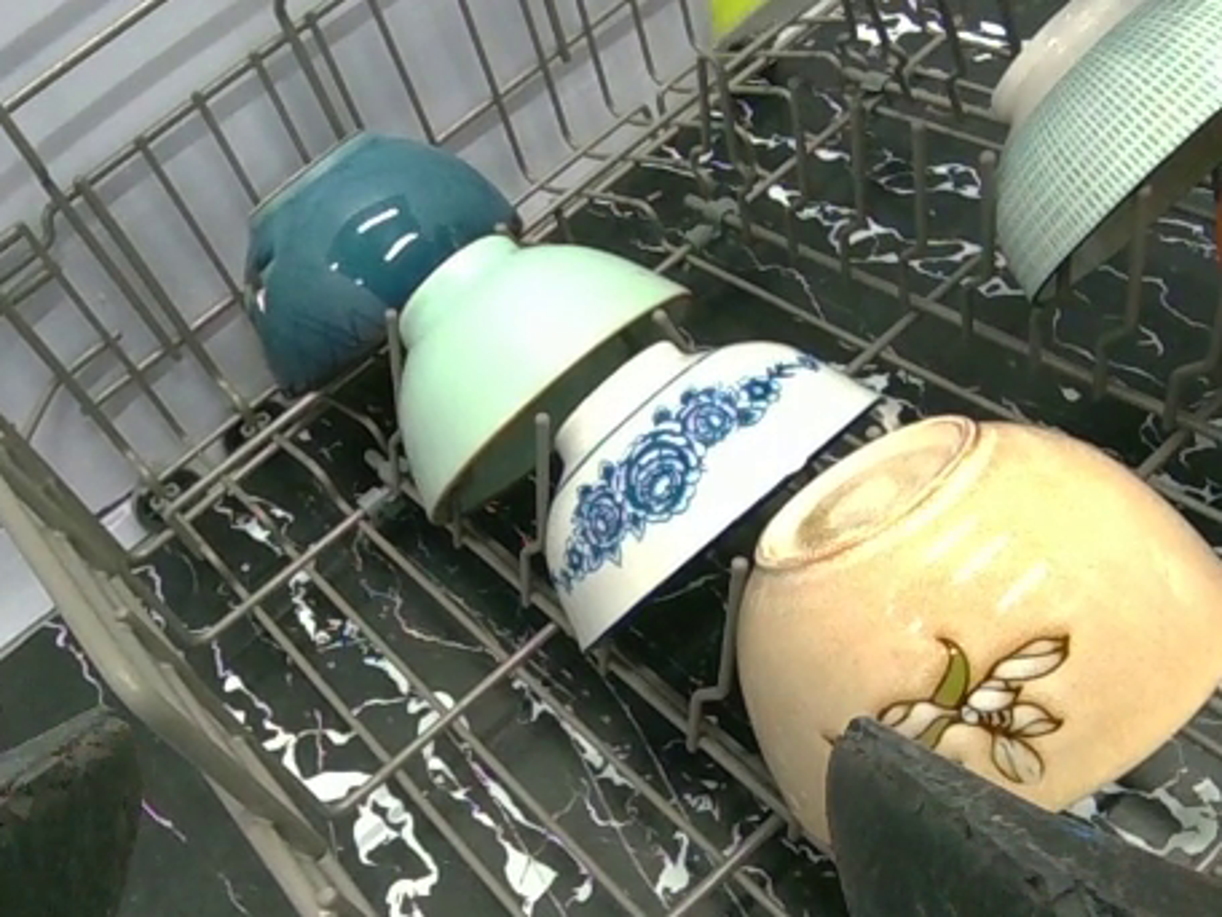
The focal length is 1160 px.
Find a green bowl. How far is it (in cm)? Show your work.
Location: (523, 315)
Edges: (407, 454), (590, 251)
Size in the image = sqrt((590 - 407)^2 + (454 - 251)^2) = 273 px
Physical size: about 9.1 cm
Depth = focal length * physical size / size in the image = 1160 * 9.1 / 273 = 38.7 cm
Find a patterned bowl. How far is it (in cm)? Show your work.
Location: (698, 427)
Edges: (547, 557), (791, 349)
Size in the image = sqrt((791 - 547)^2 + (557 - 349)^2) = 321 px
Physical size: about 9.1 cm
Depth = focal length * physical size / size in the image = 1160 * 9.1 / 321 = 32.9 cm
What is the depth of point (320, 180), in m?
0.442
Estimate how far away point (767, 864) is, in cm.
36.2
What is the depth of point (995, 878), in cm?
10.0
